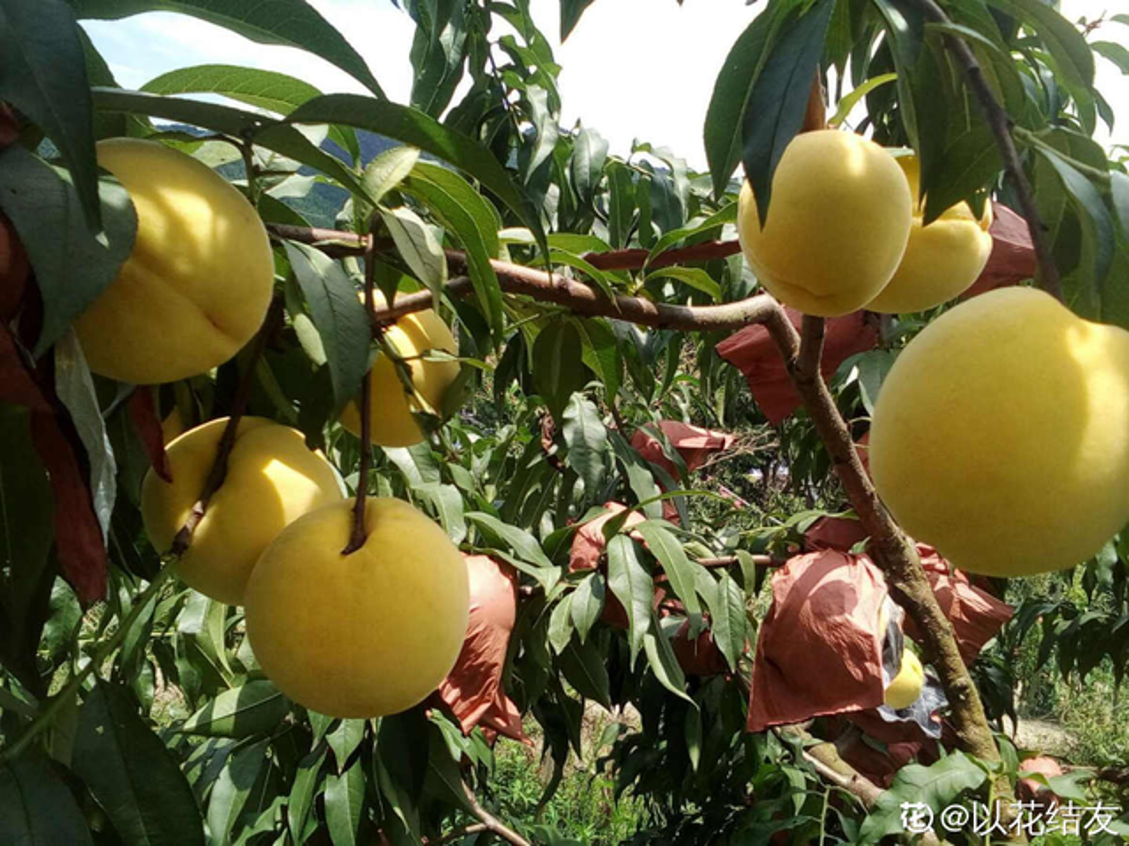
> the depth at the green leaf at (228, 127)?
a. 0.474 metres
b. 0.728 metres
a
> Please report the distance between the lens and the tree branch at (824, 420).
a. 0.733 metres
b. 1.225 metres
a
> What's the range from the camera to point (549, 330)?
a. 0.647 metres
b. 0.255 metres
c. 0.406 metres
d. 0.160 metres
a
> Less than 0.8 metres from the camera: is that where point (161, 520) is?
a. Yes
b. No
a
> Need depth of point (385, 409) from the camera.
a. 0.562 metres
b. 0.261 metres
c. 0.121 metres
a
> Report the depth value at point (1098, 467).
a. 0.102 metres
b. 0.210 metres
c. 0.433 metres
c
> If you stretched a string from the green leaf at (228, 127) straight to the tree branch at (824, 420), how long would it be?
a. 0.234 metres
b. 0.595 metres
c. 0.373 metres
c
